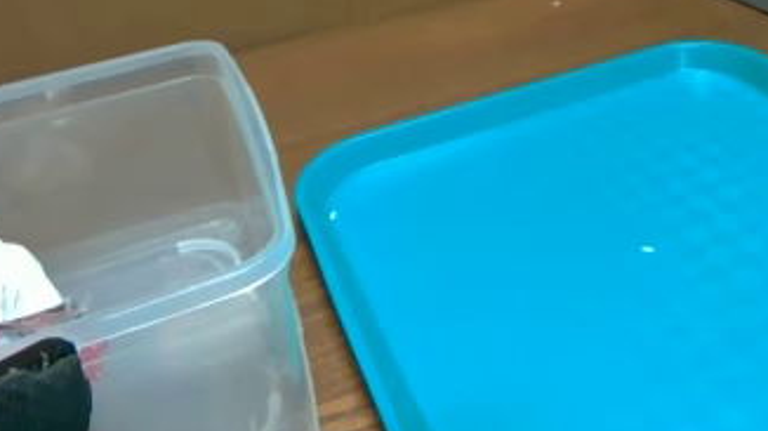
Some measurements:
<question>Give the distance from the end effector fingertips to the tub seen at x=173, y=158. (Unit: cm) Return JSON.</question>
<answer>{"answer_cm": 30.9}</answer>
